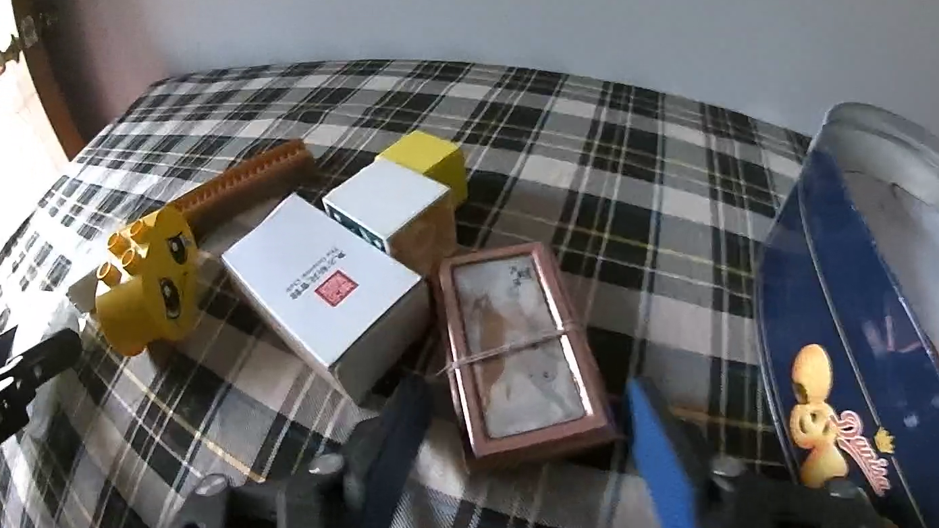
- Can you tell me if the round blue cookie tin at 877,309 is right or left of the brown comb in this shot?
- right
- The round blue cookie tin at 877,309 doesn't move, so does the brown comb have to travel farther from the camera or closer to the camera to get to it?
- closer
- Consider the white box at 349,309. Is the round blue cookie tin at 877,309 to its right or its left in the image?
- right
